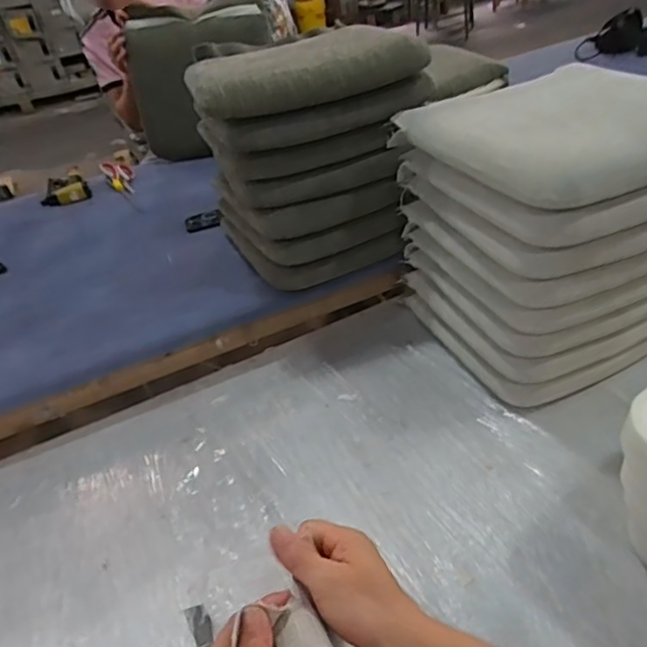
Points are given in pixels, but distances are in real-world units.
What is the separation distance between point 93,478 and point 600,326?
3.279ft

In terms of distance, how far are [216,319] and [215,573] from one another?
55.9 cm

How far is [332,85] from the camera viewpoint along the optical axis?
1.071 metres

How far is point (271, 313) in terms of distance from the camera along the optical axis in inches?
52.40

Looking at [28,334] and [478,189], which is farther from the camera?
[28,334]

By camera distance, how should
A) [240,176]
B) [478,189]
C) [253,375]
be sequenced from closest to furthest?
[478,189] < [240,176] < [253,375]

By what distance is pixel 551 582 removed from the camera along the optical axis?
84.0 cm

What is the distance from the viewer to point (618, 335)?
1.076 m

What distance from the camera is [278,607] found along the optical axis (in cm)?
44.0

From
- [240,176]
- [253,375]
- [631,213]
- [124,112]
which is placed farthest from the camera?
[124,112]

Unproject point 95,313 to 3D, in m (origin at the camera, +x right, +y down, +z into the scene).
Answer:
(-0.495, -0.022, 1.319)

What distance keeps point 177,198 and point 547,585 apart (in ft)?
4.642

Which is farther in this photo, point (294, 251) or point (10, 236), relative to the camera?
point (10, 236)

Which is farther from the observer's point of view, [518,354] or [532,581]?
[518,354]

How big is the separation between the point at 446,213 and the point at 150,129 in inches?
48.36

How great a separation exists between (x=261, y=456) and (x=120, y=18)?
1425 millimetres

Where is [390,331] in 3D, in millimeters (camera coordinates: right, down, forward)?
(157, 19, 1347)

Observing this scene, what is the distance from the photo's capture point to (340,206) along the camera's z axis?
122.7 cm

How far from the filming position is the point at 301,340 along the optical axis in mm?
1420

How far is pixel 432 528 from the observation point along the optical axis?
0.962m

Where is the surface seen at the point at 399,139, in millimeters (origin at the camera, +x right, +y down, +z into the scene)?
(143, -342, 1090)

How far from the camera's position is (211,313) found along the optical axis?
51.42 inches

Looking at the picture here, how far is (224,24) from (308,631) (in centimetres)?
176.2
